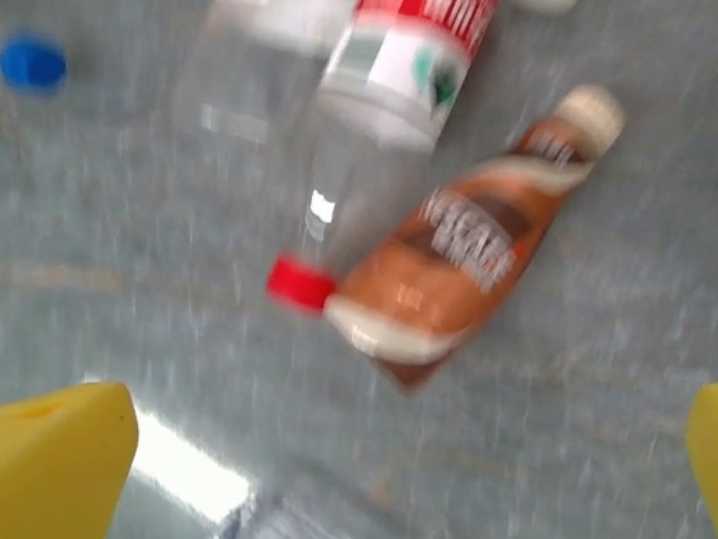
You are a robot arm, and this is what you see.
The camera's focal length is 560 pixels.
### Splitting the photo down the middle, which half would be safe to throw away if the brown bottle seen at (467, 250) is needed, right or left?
left

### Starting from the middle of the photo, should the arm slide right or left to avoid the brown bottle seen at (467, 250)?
left

